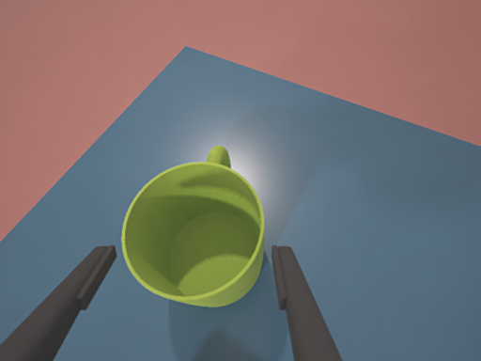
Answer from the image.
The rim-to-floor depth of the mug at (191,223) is 6.6cm.
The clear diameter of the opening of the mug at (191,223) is 7.5cm.
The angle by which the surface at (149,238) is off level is 87 deg.
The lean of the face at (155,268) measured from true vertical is 3 deg.
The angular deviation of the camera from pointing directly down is 29 deg.
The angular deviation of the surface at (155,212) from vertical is 3 deg.
